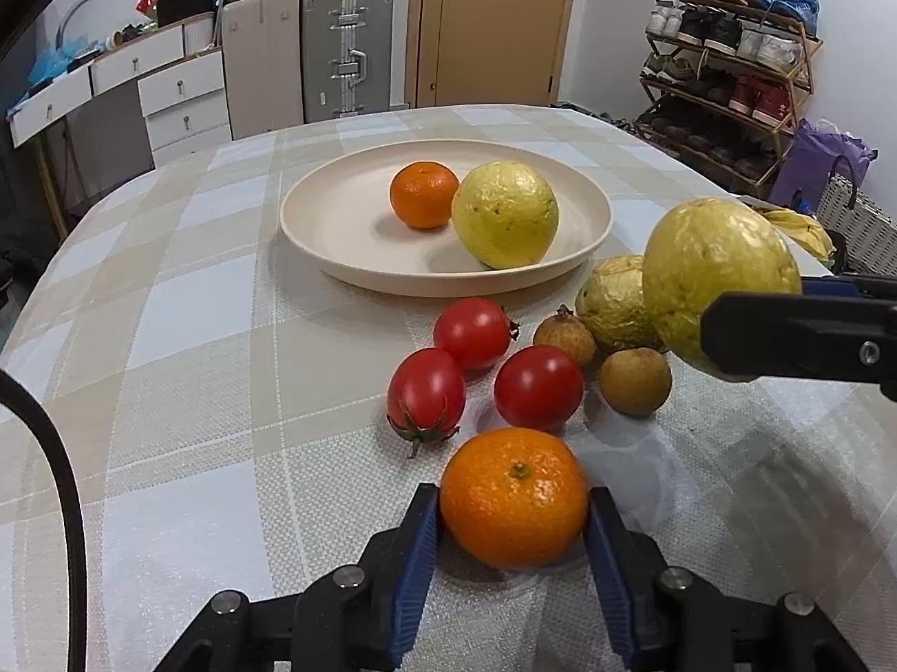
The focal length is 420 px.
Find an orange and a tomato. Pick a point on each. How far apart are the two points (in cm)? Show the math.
Orange: at (513, 490), depth ~ 10.6 cm
Tomato: at (540, 385), depth ~ 15.5 cm
Offset in the image plane ~ 2.9 cm
Depth offset = 15.5 - 10.6 = 4.9 cm
Straight-line distance = sqrt(offset in the image plane**2 + depth offset**2) = sqrt(2.9**2 + 4.9**2) = 5.7 cm
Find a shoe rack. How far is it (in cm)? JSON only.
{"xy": [796, 80], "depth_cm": 103.7}
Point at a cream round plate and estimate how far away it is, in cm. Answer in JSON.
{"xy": [337, 214], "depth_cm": 26.7}
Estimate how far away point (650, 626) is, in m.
0.06
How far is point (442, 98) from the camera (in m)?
2.12
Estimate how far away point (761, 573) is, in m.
0.14
